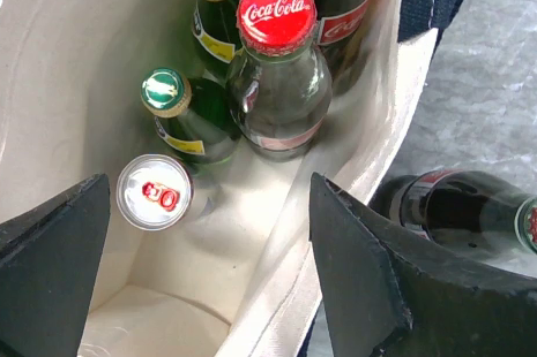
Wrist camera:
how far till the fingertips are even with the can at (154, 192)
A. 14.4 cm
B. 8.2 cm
B.

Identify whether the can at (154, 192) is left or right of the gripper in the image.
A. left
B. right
A.

